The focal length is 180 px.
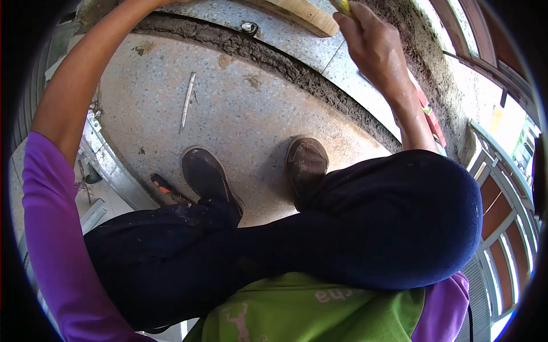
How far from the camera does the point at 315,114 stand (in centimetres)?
38.4

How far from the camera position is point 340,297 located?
16.9 cm

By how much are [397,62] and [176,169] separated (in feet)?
1.654

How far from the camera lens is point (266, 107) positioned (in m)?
0.353

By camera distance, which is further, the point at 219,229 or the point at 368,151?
the point at 368,151

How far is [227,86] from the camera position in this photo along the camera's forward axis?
305 mm

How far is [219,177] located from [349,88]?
0.378m

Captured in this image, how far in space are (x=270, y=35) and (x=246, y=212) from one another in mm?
506

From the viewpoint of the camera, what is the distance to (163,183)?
1.350 ft

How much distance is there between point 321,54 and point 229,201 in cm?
40.5

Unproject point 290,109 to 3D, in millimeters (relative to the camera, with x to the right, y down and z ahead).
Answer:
(26, -151, 366)

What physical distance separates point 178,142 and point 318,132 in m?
0.344

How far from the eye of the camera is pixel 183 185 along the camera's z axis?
44.7cm

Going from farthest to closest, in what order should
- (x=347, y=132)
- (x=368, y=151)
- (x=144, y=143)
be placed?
(x=368, y=151) → (x=347, y=132) → (x=144, y=143)

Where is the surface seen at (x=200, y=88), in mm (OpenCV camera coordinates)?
(-156, -180, 292)

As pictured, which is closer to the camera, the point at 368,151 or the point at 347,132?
the point at 347,132

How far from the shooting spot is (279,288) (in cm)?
21.5

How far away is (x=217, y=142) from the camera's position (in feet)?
1.262

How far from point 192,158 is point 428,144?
1.498 feet

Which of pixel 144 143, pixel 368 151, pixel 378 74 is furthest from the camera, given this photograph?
pixel 368 151

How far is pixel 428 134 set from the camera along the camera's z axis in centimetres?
18.9

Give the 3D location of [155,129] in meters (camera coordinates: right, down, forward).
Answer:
(-0.285, -0.112, 0.319)
